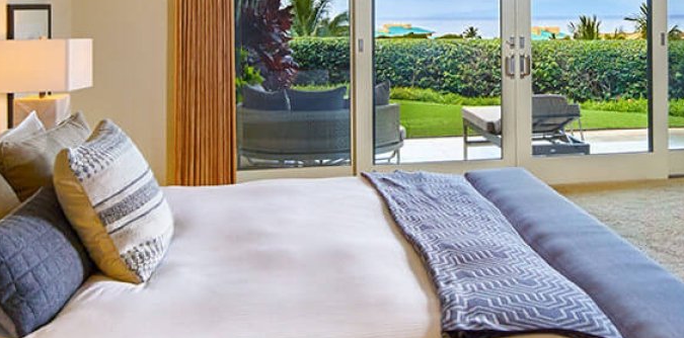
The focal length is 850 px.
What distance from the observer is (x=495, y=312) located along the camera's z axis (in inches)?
69.1

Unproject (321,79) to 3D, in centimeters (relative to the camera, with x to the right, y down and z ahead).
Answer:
(-12, -59, 553)

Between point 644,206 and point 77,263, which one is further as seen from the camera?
point 644,206

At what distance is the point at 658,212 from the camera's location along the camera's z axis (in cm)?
489

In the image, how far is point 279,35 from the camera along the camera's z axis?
547 centimetres

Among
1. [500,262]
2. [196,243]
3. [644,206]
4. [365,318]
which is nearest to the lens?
[365,318]

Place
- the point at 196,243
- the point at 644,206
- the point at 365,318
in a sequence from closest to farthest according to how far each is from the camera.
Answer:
the point at 365,318, the point at 196,243, the point at 644,206

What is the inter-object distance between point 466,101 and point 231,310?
4.07 m

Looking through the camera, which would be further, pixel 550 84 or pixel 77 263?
pixel 550 84

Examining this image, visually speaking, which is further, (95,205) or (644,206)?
(644,206)

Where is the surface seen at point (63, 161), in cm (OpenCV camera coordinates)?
(-68, -2, 220)

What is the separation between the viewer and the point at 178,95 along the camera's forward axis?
5385 millimetres

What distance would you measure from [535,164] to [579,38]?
93 centimetres

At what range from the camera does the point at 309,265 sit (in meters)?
2.20

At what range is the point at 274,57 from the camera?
548cm

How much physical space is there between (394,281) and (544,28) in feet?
13.3

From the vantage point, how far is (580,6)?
5.69m

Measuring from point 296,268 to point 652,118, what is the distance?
4.35 metres

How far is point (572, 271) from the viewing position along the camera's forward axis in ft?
7.02

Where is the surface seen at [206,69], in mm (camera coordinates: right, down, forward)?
(-825, -623, 5345)

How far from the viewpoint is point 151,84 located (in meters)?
5.42

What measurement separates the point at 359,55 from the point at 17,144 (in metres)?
3.24

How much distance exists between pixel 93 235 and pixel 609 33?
14.6 ft
